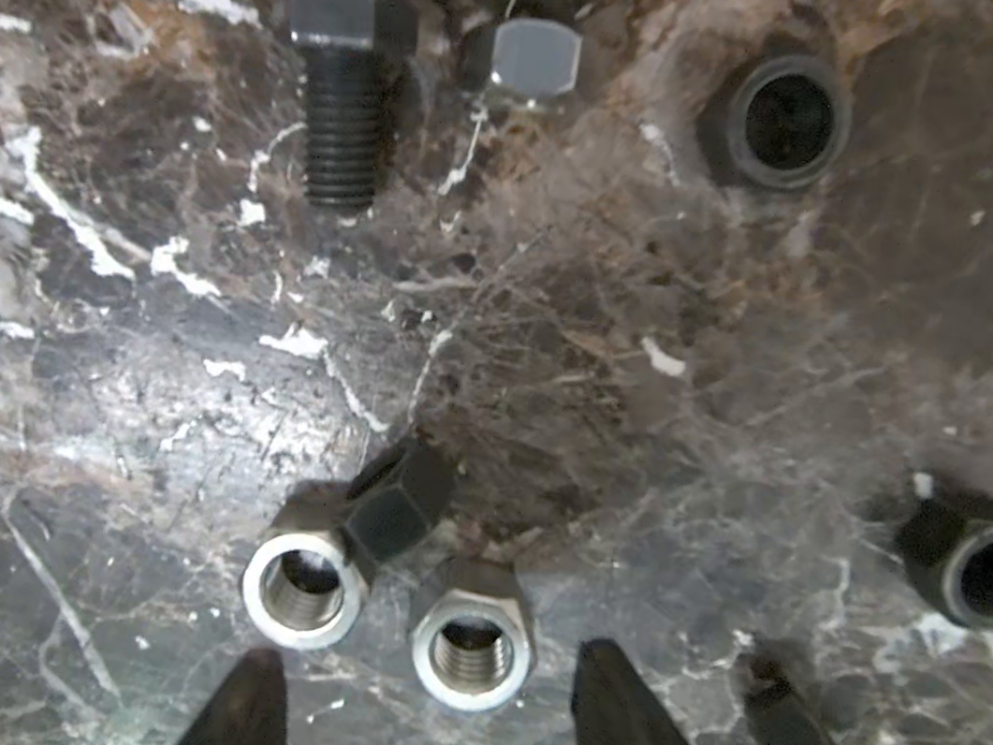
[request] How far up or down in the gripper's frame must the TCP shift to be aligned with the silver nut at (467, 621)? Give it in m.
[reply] down 0.026 m
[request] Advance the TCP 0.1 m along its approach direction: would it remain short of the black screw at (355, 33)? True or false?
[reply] false
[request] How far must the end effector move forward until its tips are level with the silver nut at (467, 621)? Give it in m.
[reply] 0.031 m
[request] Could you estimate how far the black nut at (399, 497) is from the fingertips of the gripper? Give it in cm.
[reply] 2.7 cm
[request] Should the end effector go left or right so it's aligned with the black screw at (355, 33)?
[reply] left
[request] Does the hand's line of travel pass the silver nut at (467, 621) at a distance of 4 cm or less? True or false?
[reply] true
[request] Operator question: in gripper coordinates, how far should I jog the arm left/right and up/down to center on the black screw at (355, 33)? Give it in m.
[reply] left 0.013 m; up 0.081 m
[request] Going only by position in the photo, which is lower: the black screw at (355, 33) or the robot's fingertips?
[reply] the robot's fingertips
